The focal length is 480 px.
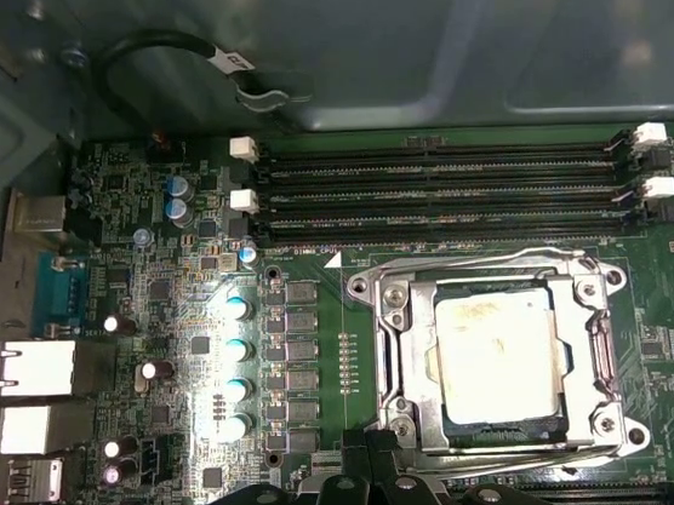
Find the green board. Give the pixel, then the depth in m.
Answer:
(194, 334), 0.177 m

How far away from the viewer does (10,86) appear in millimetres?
124

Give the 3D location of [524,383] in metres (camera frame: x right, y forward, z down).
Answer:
(0.064, 0.164, 0.045)

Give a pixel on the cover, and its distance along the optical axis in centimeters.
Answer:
(583,346), 16.7 centimeters

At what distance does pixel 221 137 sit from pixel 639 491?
201mm

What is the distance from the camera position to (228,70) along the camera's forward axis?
159mm

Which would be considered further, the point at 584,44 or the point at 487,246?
the point at 487,246

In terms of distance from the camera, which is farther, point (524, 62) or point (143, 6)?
point (524, 62)

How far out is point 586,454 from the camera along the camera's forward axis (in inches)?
6.42

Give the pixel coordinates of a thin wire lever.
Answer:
(460, 265)

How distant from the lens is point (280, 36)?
0.482 ft

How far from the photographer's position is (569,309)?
170 millimetres

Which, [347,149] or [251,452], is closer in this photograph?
[251,452]

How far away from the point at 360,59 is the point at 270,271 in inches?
3.19

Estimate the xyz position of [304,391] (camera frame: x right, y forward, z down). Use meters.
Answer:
(-0.012, 0.172, 0.050)

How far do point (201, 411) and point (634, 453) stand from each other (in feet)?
0.505

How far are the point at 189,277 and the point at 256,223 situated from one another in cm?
3.5

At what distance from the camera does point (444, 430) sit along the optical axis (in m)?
0.163

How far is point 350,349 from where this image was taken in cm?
17.5

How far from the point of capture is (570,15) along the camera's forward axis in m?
0.137
